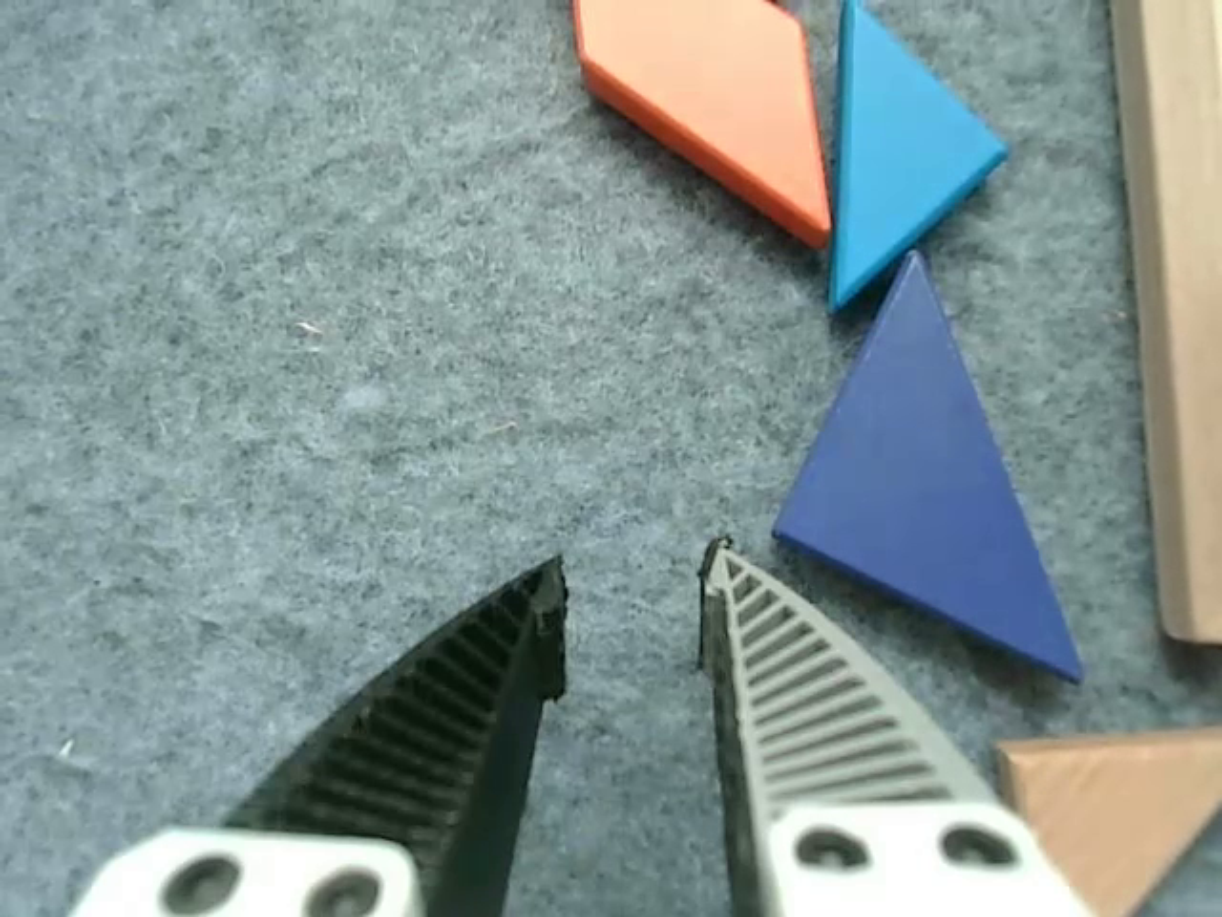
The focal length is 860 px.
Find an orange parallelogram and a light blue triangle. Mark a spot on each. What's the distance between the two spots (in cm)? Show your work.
Orange parallelogram: at (711, 75), depth: about 13.3 cm
Light blue triangle: at (913, 153), depth: about 12.9 cm
Gap across the image: about 3.3 cm
Depth gap = 13.3 - 12.9 = 0.4 cm
Straight-line distance = sqrt(gap across the image^2 + depth gap^2) = sqrt(3.3^2 + 0.4^2) = 3.3 cm
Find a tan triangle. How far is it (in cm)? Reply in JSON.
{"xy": [1114, 807], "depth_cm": 11.7}
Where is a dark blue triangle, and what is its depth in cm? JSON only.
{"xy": [902, 497], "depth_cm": 12.4}
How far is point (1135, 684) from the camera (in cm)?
12.8
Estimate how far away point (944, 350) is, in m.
0.13
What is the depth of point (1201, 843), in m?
0.12
